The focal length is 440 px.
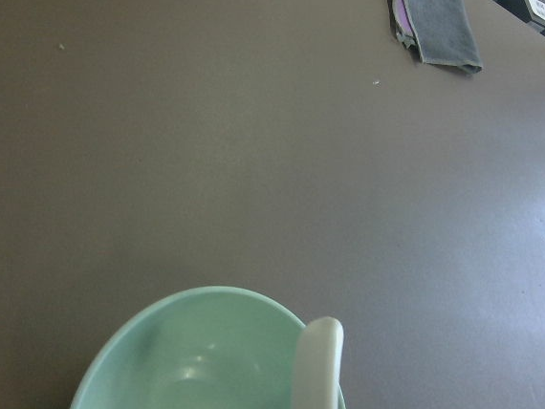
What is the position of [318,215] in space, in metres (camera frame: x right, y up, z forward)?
(0.036, -0.008, 0.341)

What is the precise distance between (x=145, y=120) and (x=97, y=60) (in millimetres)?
50

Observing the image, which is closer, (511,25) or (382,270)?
(382,270)

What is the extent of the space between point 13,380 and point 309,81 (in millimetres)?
304

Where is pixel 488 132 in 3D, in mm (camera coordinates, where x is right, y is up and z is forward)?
(248, 83, 508)

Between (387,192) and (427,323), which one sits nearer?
(427,323)

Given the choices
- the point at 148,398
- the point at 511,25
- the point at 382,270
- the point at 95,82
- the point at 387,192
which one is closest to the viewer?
the point at 148,398

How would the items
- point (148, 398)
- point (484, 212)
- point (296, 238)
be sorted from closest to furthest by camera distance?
point (148, 398)
point (296, 238)
point (484, 212)

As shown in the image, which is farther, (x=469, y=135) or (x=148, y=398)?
(x=469, y=135)

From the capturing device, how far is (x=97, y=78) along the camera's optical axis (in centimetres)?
29.1

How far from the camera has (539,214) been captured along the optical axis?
0.500 m

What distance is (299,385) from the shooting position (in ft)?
0.463

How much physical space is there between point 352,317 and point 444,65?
0.338 metres

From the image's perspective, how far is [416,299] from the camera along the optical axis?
1.178ft

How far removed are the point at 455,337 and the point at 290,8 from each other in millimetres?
325

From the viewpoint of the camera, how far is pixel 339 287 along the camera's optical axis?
1.071 feet

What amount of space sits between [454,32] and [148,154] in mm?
422

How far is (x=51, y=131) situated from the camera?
0.264m

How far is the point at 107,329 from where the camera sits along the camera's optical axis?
241 mm

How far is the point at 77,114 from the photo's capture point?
0.905 ft

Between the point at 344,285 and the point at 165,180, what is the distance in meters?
0.149

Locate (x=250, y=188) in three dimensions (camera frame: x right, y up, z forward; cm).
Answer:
(-1.5, 1.1, 31.9)

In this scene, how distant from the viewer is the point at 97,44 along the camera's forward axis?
0.983ft
